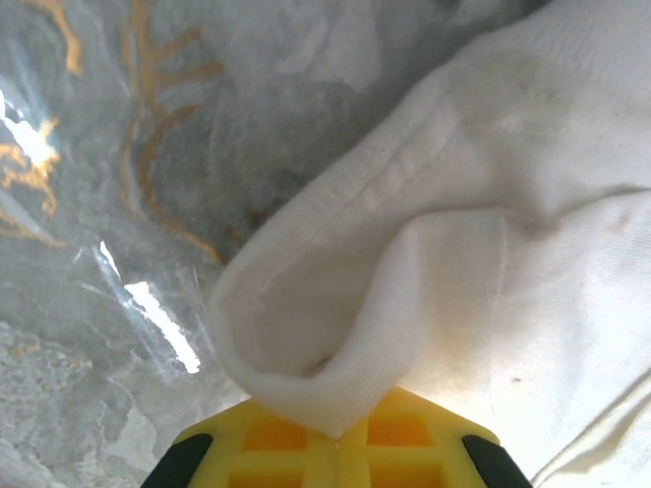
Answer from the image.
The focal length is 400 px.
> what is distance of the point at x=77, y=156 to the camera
6.0 cm
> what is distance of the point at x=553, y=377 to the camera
10.7 cm
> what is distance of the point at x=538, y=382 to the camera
10.6 cm
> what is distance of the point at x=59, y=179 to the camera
6.1 cm
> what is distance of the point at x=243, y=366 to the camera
7.6 cm
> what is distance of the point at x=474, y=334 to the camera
9.4 cm
